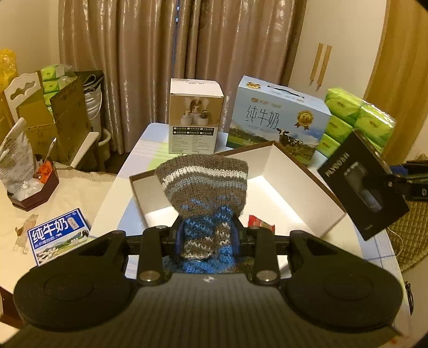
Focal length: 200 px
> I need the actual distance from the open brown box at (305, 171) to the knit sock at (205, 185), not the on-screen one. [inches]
13.0 in.
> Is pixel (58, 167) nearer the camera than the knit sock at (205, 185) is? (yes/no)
No.
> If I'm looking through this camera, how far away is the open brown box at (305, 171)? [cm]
39.9 cm.
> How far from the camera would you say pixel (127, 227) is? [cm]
37.0 cm.
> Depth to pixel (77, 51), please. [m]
1.158 m.
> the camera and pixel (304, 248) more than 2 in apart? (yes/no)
Yes.
